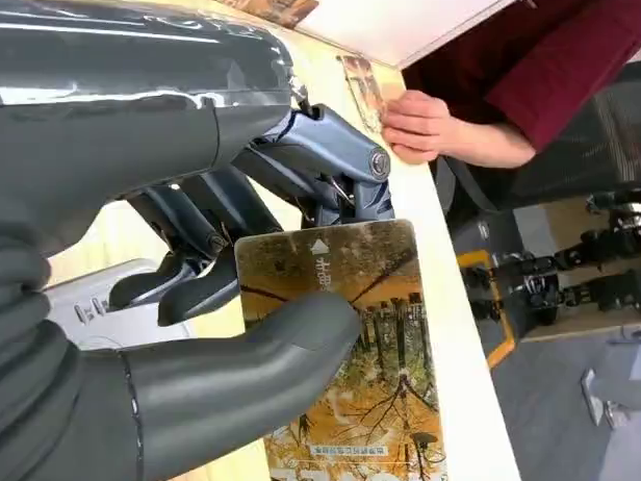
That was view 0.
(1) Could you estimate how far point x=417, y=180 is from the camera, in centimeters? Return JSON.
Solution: {"answer_cm": 48.5}
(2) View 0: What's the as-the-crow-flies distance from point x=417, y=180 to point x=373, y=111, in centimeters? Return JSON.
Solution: {"answer_cm": 9.0}
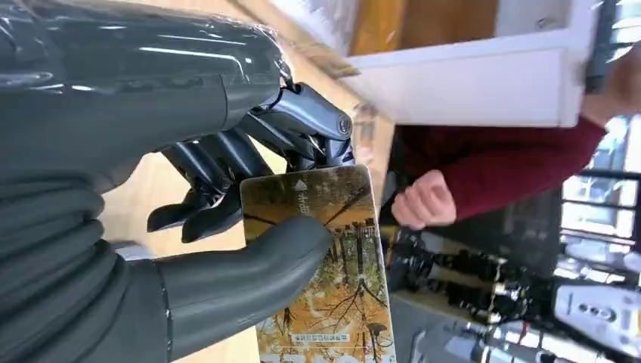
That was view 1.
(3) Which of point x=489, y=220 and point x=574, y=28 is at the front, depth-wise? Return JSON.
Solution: {"answer": "point x=574, y=28"}
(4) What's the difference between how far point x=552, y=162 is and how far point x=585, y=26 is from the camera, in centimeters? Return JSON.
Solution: {"answer_cm": 29.9}
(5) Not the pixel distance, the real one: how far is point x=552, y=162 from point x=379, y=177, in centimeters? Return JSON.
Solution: {"answer_cm": 29.2}
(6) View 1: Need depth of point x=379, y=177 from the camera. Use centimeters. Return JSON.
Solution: {"answer_cm": 50.3}
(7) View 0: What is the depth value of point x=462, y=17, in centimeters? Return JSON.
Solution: {"answer_cm": 44.7}
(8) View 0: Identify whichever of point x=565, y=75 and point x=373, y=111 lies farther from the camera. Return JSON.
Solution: {"answer": "point x=565, y=75"}
